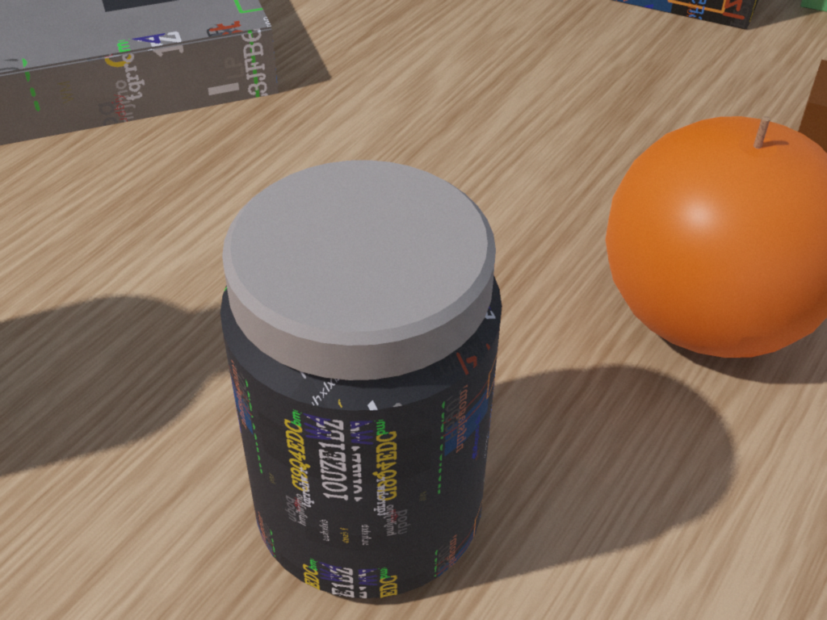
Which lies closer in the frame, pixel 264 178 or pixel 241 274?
pixel 241 274

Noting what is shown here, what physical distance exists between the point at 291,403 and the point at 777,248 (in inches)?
6.21

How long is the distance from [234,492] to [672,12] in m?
0.34

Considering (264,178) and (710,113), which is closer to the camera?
(264,178)

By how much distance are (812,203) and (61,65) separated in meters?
0.29

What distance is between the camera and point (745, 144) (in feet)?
1.03

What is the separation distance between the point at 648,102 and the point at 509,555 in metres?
0.24

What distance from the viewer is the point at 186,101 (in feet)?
1.47

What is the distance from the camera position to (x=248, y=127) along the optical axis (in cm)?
44.4

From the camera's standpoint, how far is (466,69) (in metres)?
0.48

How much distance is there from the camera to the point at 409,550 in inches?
10.56

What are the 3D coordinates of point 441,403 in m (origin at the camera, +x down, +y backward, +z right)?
(0.021, -0.230, 0.006)

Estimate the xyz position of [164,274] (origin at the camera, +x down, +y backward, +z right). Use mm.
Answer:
(-13, -379, -92)

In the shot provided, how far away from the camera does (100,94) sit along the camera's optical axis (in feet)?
1.42

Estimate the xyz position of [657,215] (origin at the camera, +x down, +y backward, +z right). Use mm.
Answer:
(-29, -314, 75)

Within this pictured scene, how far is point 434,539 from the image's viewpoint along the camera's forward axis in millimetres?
271

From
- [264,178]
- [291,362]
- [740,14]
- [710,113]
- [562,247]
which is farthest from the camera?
[740,14]

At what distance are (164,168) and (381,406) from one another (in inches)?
9.25

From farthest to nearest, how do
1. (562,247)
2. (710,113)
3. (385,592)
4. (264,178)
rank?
(710,113) → (264,178) → (562,247) → (385,592)

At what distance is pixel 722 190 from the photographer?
30.6 cm

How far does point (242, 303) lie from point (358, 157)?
219mm

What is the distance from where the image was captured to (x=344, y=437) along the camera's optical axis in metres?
0.23
